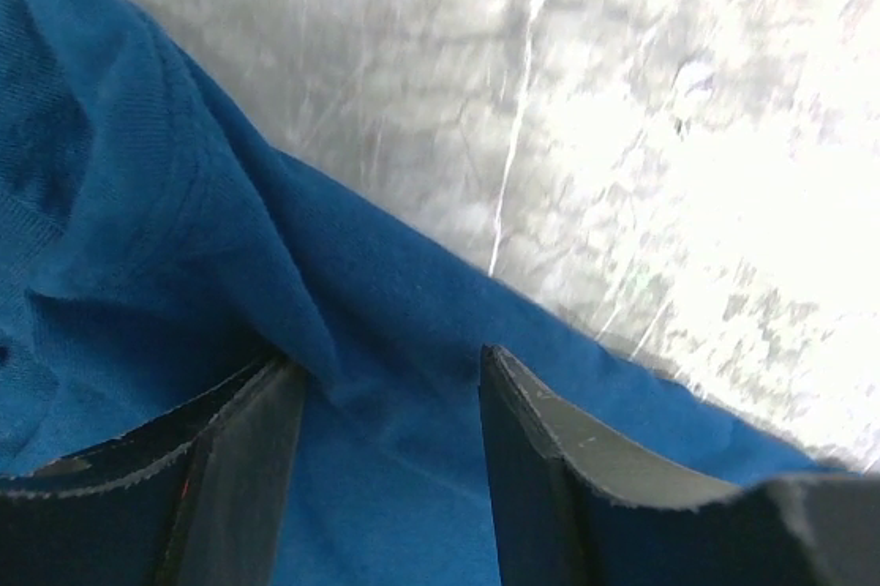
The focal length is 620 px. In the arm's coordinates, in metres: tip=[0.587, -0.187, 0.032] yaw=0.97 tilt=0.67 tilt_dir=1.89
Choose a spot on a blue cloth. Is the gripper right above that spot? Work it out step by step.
Blue cloth: at (111, 234)
Going straight down, the gripper lands at: (383, 350)
Error right in the picture ≈ -0.056 m
Error up in the picture ≈ 0.036 m
Picture right, in the arm's axes = (cos(yaw), sin(yaw)) = (cos(0.97), sin(0.97)) = (0.565, 0.825)
Picture up, in the arm's axes = (-sin(yaw), cos(yaw)) = (-0.825, 0.565)
Move = error right · picture right + error up · picture up = -0.056 · (0.565, 0.825) + 0.036 · (-0.825, 0.565) = (-0.061, -0.026) m
Goal = tip + move = (0.587, -0.187) + (-0.061, -0.026) = (0.526, -0.213) m
Distance to move = √((-0.061)² + (-0.026)²) = 0.066 m
Lined up (within 0.02 m)? 0.066 ≥ 0.02, so no
